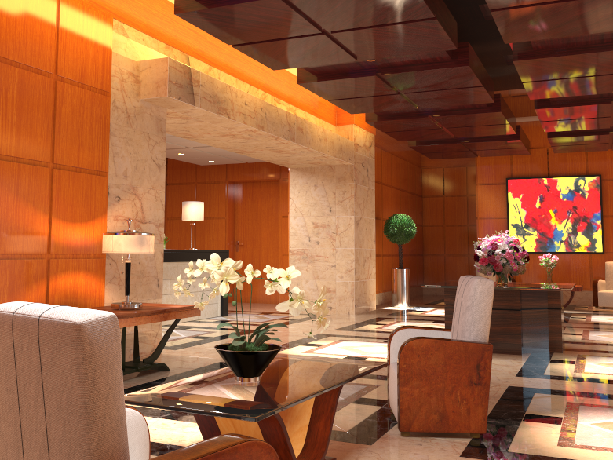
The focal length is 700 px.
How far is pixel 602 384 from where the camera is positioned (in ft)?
20.5

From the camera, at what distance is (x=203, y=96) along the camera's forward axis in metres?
7.84

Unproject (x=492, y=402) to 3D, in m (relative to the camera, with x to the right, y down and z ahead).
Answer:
(1.40, 1.29, 5.42)

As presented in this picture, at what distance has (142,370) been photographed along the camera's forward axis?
613cm

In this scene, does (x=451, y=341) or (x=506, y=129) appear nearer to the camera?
(x=451, y=341)

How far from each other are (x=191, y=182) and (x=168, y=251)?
5.44 meters

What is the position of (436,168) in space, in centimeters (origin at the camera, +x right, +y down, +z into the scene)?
(355, -170, 1923)

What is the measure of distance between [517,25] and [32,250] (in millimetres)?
4895

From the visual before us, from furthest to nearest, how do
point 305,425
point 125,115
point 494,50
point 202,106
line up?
1. point 494,50
2. point 202,106
3. point 125,115
4. point 305,425

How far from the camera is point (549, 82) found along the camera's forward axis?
8.85 m

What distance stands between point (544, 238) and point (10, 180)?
1301 cm

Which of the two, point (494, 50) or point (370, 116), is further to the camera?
point (370, 116)

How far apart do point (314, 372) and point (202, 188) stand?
12.2 metres

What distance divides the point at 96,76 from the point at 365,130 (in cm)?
767

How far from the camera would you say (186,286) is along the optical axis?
11.1 m

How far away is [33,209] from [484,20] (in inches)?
246

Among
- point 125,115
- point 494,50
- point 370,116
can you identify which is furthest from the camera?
point 370,116

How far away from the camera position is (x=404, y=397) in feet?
14.2

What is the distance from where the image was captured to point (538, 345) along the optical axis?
8145mm

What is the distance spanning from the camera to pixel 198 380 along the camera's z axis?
11.2 feet

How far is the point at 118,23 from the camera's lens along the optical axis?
696 cm

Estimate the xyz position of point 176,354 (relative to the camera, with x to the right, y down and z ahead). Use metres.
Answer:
(-1.42, 1.35, 7.63)
